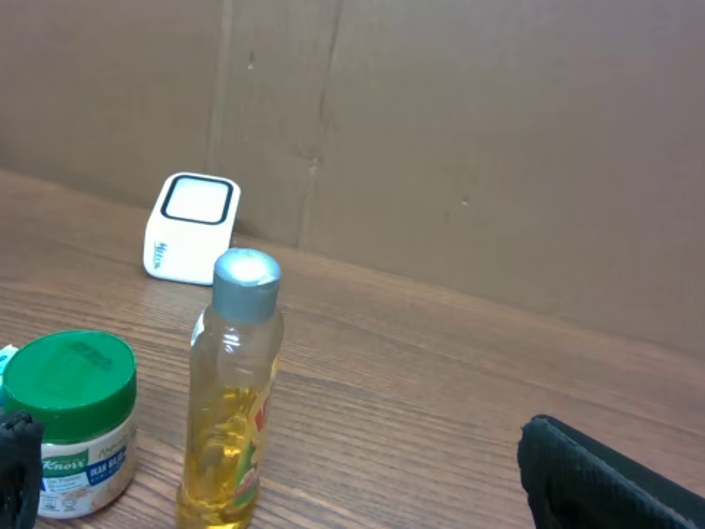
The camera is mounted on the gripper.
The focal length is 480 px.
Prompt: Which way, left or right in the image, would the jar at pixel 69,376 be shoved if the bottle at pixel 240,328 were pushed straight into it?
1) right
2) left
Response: 2

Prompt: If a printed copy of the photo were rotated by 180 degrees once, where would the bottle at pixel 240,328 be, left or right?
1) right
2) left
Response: 1

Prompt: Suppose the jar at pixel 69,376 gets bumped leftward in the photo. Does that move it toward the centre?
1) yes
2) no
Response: 2

